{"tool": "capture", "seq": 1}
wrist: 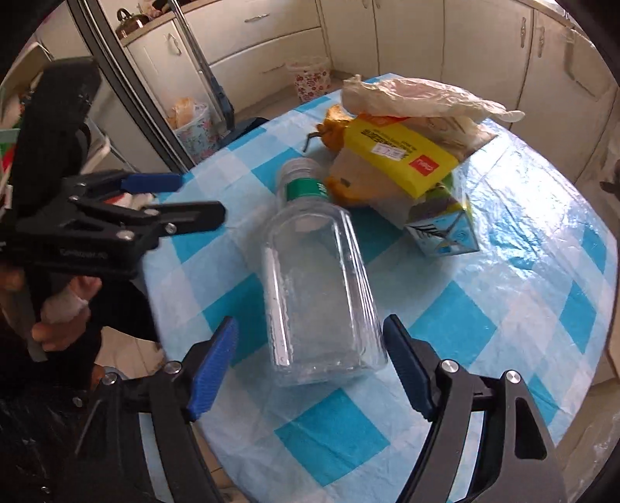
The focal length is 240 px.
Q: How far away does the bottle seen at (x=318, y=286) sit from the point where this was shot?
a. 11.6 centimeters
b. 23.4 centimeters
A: a
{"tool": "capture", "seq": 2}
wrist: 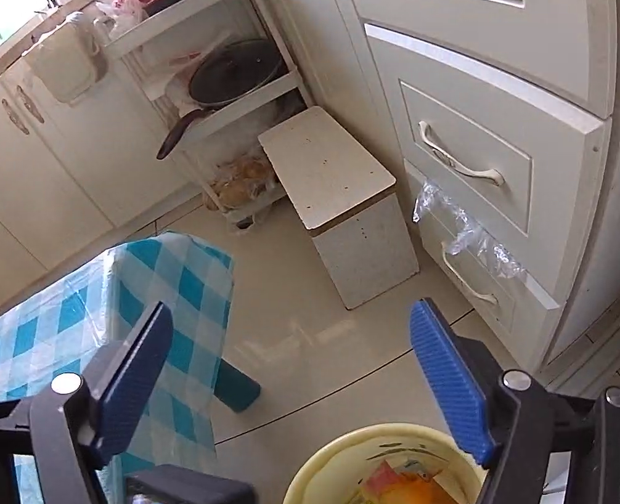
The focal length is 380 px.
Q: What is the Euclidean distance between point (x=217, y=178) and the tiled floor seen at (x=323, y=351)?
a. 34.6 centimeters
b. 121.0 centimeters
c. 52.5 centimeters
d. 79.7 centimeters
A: c
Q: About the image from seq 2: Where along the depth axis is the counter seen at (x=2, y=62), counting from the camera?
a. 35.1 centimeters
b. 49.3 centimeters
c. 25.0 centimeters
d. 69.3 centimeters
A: d
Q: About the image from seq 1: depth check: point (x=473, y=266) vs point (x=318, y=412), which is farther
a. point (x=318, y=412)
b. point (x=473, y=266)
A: b
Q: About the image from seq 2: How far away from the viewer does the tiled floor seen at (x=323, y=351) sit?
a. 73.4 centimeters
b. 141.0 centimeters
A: a
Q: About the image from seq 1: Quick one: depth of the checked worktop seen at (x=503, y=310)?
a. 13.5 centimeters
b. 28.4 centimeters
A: a
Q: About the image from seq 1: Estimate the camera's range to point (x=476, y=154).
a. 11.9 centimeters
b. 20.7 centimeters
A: b
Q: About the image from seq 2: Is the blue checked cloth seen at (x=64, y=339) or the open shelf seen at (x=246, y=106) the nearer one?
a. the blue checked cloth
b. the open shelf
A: a
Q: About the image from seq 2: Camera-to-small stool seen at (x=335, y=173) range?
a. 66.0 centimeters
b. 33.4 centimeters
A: a
